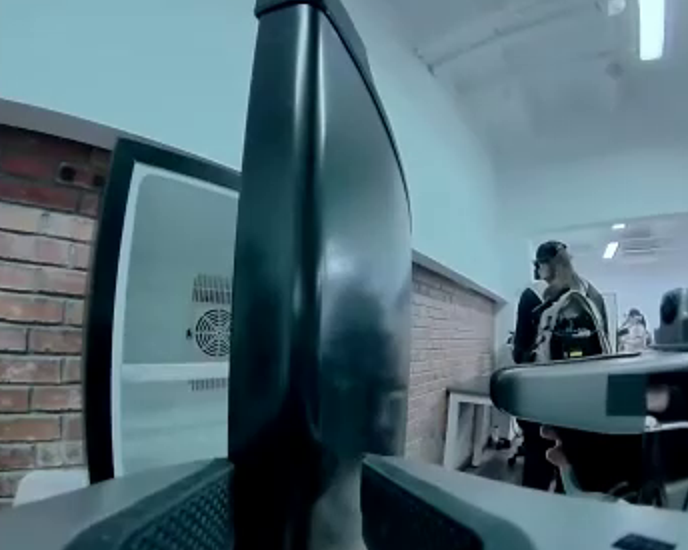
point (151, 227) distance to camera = 0.261 m.
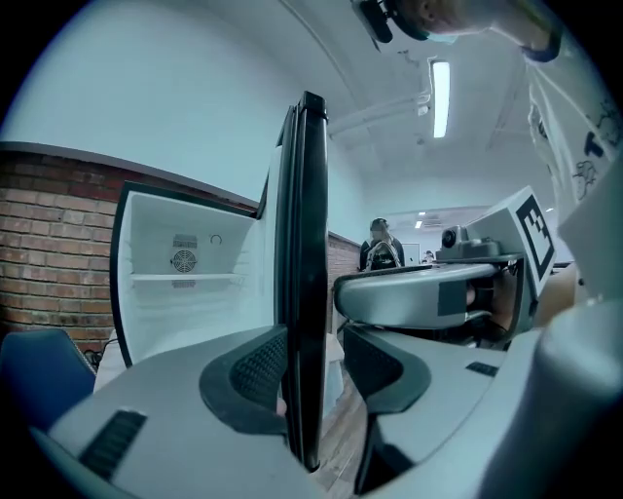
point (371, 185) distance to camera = 2.944 m.
